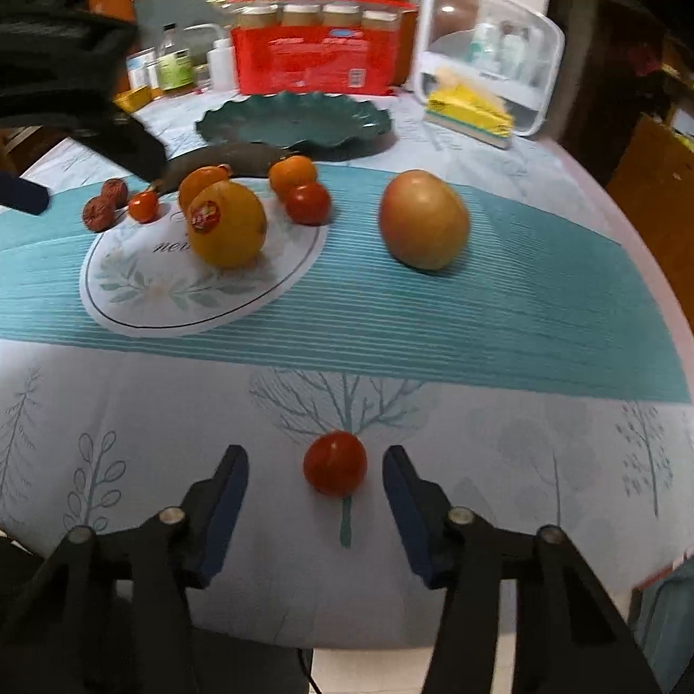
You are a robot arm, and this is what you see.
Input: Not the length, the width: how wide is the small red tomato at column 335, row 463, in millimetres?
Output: My estimate is 26 mm.
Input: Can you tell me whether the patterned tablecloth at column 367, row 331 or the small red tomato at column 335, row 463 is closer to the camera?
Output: That's the small red tomato.
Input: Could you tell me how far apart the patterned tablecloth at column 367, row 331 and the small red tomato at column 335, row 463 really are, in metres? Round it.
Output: Just about 0.08 m.
